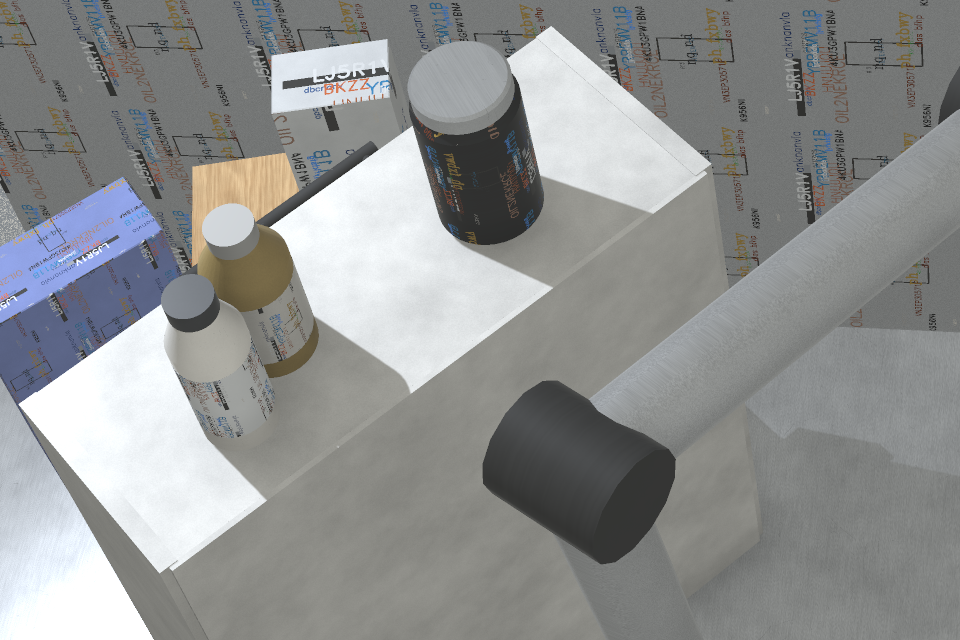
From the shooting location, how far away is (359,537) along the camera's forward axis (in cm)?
154.7

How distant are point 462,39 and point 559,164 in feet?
2.33

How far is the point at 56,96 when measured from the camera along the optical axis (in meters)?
2.43

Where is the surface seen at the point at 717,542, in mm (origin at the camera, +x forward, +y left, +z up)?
(1865, -174, -163)

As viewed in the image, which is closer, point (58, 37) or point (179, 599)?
point (179, 599)

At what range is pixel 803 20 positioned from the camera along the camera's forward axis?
7.079 feet

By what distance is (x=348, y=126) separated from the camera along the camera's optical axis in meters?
2.00

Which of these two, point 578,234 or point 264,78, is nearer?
point 578,234

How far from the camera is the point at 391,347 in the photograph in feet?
4.94

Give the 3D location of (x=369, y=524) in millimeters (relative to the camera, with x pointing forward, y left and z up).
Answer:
(1545, 67, -124)

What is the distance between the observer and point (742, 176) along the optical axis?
2.35 meters

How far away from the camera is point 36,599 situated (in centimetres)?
198.2

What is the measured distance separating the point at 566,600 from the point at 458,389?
0.31 metres

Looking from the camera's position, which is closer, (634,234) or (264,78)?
(634,234)

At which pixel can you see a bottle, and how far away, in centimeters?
[259, 286], 143.9 centimeters

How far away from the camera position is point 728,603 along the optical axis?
1884 millimetres

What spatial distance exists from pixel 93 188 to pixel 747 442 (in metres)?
0.96

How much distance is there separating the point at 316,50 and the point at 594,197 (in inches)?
20.89
